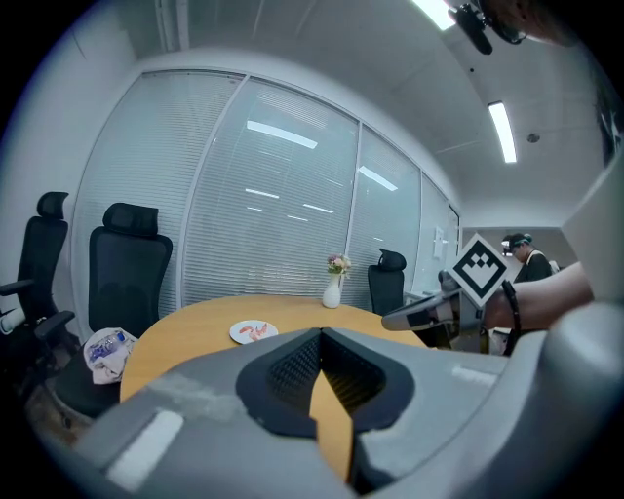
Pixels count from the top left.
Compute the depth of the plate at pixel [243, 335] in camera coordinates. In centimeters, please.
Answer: 38.7
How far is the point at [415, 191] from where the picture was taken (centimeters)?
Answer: 149.0
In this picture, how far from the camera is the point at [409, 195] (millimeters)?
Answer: 1425
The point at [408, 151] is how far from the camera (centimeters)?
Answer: 145.1
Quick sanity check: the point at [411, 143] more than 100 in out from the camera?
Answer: Nope
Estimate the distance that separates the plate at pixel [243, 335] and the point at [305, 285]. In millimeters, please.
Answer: 624
